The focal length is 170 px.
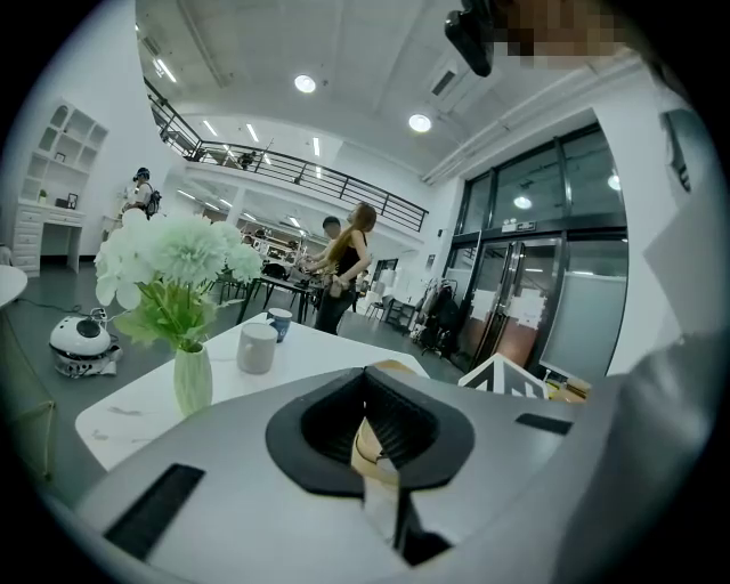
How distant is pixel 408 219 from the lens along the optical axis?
4675 mm

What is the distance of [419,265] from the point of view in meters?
4.511

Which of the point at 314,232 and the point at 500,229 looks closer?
the point at 500,229

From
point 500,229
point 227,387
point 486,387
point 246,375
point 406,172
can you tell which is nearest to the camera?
point 486,387

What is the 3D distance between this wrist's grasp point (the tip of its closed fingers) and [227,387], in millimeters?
331

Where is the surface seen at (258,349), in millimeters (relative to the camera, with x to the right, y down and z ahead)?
(-218, 134, 319)

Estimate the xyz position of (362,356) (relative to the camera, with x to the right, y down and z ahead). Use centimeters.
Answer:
(0.2, 26.1, 60.9)

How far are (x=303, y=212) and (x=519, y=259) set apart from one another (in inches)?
188.83

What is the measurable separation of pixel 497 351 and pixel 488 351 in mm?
151

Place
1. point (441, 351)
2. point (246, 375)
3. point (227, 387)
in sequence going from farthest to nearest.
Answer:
point (441, 351) → point (246, 375) → point (227, 387)

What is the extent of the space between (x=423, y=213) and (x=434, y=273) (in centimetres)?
200.7

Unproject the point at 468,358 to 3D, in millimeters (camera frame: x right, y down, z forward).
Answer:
(1870, 1277, 2606)

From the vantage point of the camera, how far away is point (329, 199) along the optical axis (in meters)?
4.004

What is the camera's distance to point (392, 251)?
5239 mm

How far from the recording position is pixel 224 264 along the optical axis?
14.3 centimetres

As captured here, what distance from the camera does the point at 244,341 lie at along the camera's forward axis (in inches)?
12.14

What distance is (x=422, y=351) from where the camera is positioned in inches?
120.81

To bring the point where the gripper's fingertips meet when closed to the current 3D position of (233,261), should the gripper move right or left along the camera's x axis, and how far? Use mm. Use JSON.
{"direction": "left", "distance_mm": 141}

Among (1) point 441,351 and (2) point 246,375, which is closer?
(2) point 246,375

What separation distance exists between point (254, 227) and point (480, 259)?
5662 mm

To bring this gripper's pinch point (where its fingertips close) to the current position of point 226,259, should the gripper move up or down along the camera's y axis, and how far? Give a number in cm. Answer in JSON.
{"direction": "up", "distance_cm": 8.0}

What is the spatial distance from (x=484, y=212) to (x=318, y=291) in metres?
3.675

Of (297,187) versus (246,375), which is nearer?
(246,375)

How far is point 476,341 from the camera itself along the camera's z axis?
2582 mm

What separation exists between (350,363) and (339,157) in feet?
17.238

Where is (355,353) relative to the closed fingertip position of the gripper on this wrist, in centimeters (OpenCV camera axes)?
(-3.2, 19.8, 50.9)

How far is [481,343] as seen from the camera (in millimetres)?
2434
